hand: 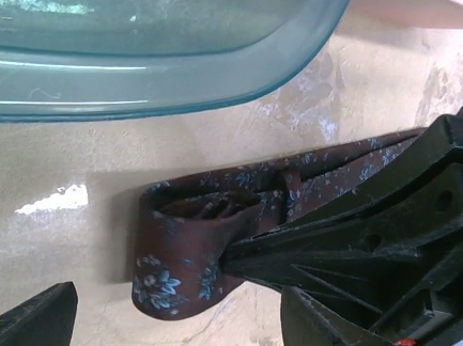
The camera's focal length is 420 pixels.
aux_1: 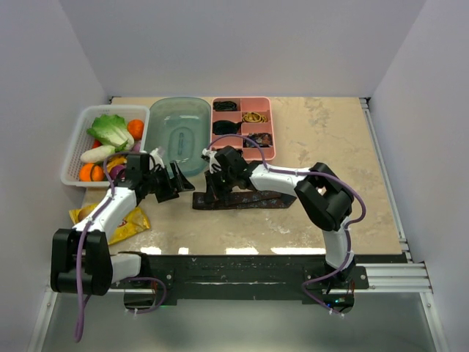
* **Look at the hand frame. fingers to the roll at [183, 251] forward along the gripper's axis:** 0.04 metres.
